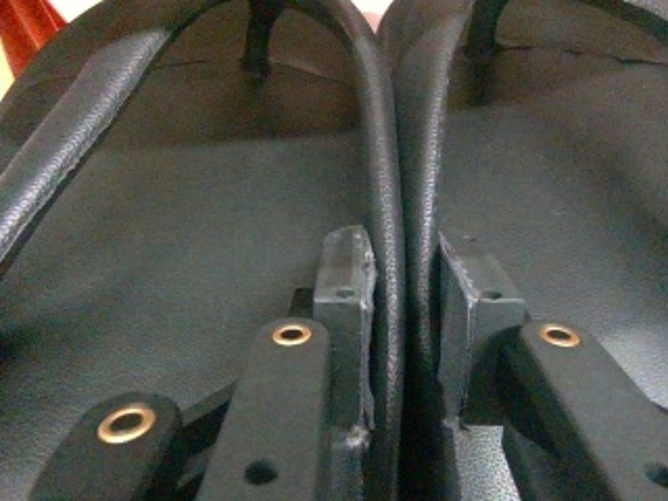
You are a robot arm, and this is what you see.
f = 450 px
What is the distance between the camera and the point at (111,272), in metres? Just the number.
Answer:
0.120
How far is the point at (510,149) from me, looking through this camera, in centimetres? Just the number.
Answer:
14.8
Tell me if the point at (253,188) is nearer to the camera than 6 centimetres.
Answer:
No.
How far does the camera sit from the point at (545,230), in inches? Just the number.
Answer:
5.0
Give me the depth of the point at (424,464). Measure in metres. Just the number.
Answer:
0.085
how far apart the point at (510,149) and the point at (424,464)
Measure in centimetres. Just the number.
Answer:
10.6
